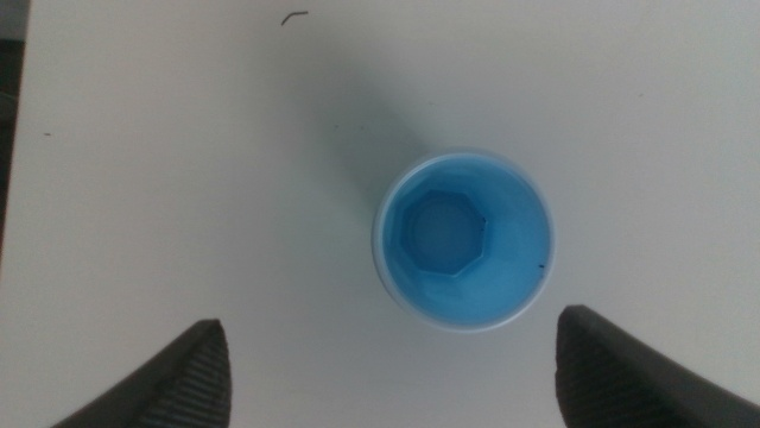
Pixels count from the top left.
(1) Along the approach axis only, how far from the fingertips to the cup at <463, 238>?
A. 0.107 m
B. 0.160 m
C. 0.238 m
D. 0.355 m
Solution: B
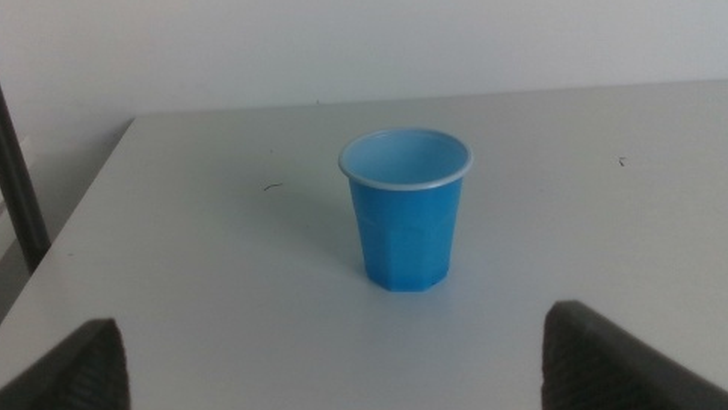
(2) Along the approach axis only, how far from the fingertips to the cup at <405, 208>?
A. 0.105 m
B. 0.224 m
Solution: B
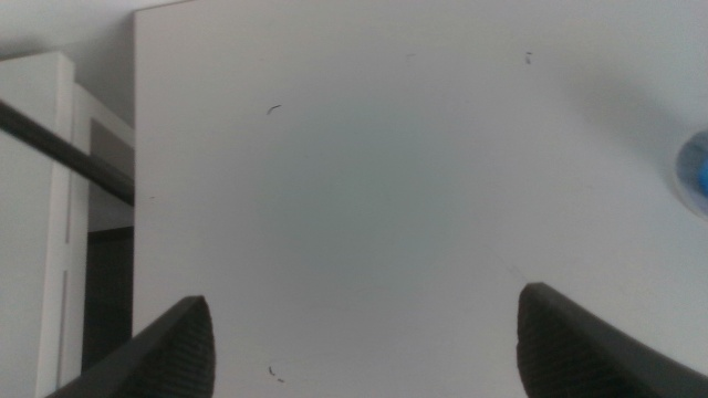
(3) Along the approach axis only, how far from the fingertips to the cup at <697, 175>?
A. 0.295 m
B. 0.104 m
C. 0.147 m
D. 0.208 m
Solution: A
